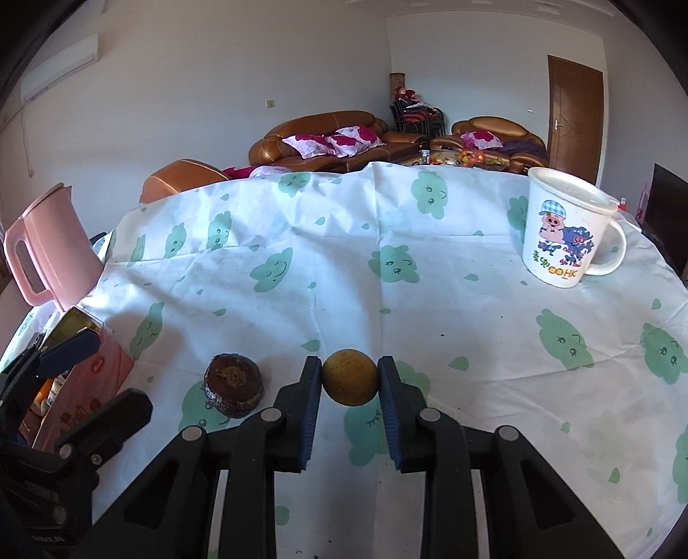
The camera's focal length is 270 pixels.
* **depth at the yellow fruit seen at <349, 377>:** 4.3 inches.
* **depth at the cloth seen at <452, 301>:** 7.9 inches.
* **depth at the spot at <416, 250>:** 10.3 inches.
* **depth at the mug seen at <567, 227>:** 6.3 inches.
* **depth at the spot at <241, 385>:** 5.6 inches.
